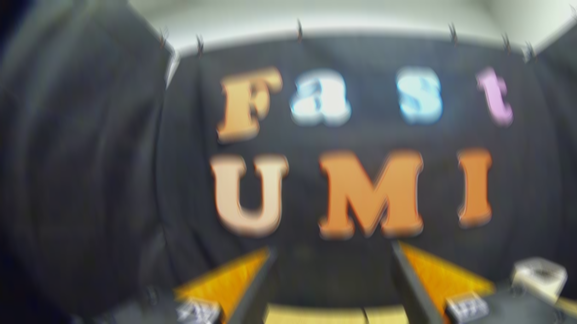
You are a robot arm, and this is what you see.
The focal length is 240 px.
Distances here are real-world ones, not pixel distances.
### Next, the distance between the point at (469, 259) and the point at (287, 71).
107.1 cm

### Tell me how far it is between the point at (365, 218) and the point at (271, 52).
83.6 cm

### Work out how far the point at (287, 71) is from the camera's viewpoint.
86.3 cm

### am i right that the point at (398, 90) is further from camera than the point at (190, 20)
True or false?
false

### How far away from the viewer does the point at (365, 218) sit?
67.2 cm

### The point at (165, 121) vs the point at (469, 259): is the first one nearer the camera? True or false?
false

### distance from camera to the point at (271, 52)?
90.0 cm

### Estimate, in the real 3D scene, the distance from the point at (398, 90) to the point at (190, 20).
227.7 cm

